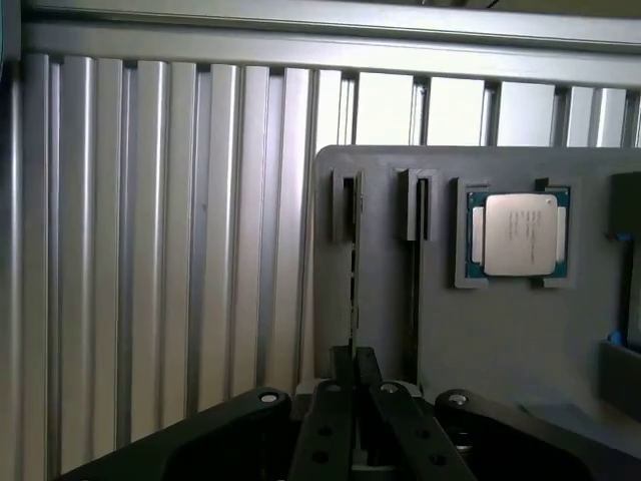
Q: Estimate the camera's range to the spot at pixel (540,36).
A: About 213 millimeters.
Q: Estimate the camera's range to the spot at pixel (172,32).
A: About 211 millimeters.
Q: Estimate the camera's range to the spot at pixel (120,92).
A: About 213 millimeters.
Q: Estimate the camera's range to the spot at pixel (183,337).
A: About 222 millimeters.
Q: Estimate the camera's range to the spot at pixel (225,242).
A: About 219 millimeters.
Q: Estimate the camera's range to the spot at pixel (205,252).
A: About 220 millimeters.
